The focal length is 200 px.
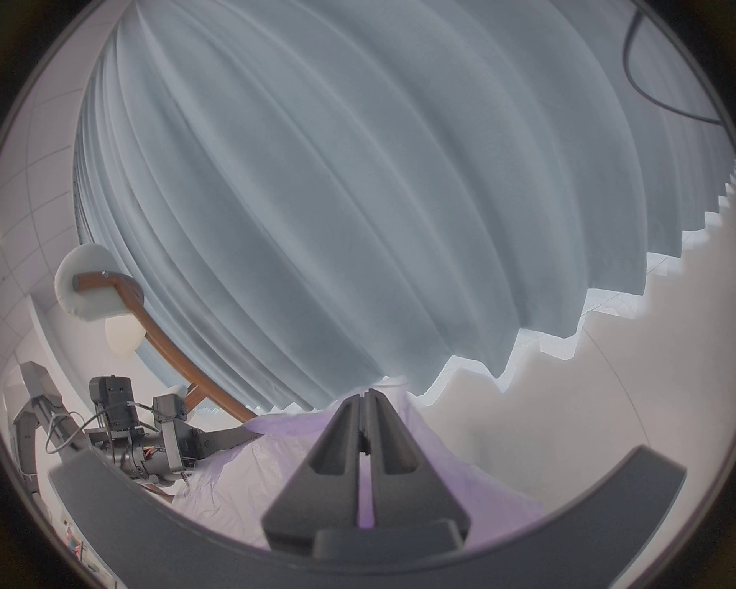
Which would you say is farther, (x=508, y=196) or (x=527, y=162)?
(x=508, y=196)

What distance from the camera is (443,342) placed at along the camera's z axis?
44.6 centimetres

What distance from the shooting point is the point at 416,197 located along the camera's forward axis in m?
0.22

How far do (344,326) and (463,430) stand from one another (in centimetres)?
35.5

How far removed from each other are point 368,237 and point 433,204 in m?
0.15

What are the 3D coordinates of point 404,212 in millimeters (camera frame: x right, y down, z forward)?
(52, -114, 260)

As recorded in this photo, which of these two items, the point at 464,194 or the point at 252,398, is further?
the point at 252,398

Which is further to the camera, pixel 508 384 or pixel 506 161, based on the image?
pixel 508 384

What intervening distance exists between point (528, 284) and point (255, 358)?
70.8 cm

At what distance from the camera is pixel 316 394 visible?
0.59 meters

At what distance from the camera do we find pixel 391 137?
203 millimetres

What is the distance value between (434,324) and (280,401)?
667 mm

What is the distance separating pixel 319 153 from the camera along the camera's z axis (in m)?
0.30

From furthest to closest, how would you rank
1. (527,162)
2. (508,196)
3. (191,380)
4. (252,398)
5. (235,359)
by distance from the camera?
(252,398) > (235,359) > (191,380) > (508,196) > (527,162)

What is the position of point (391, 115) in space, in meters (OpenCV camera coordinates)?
(0.032, -0.233, 0.202)

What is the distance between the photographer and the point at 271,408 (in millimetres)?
764

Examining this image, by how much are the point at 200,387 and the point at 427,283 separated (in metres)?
0.47

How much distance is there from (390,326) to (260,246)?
1.086 ft

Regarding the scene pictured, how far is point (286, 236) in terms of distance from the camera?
30.6 cm

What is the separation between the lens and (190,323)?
56.5 cm

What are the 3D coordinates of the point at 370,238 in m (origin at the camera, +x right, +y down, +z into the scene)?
(0.007, -0.104, 0.356)

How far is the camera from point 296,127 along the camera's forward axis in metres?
0.28

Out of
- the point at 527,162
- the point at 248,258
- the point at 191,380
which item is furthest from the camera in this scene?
the point at 248,258
